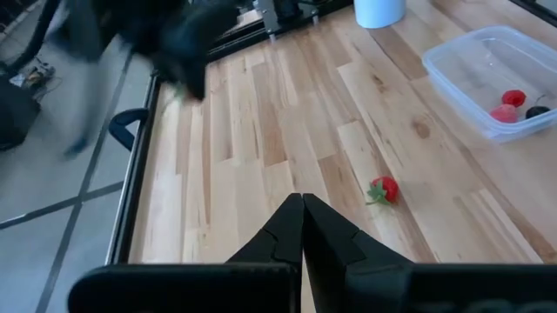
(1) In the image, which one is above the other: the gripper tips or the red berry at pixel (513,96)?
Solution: The red berry at pixel (513,96).
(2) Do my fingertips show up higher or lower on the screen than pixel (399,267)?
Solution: Higher.
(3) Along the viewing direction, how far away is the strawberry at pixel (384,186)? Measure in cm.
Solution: ~34.7 cm.
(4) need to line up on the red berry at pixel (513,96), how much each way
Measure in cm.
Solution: 29.8 cm right, 0.7 cm up.
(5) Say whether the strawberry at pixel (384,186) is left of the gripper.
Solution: No.
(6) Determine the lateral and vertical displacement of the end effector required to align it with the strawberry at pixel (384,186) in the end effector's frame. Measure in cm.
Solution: 11.7 cm right, 9.5 cm down.
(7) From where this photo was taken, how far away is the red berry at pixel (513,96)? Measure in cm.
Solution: ~36.9 cm.
